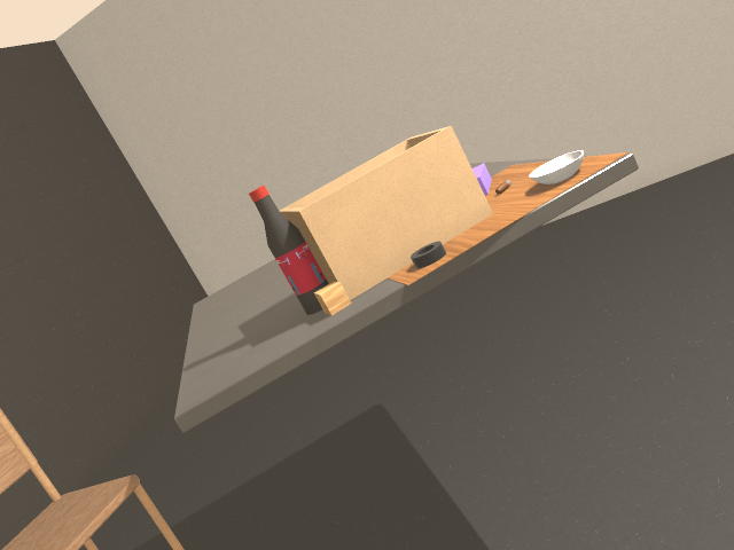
Q1. Which one is closer to the lens, the cube @ 333,298 or pixel 487,186, in this image?
Options: pixel 487,186 | the cube @ 333,298
A1. the cube @ 333,298

Q2. Estimate the distance from the camera to the bowl @ 556,164.
Options: 4.1ft | 1.4ft | 2.4ft | 7.0ft
A2. 4.1ft

Q3. Need the farther of the bottle @ 290,252 and pixel 395,496 from the camera.
Options: the bottle @ 290,252 | pixel 395,496
A3. pixel 395,496

Q4. What is the distance between the camera and pixel 322,291?
Options: 31.9ft | 7.6ft | 3.7ft | 15.6ft
A4. 3.7ft

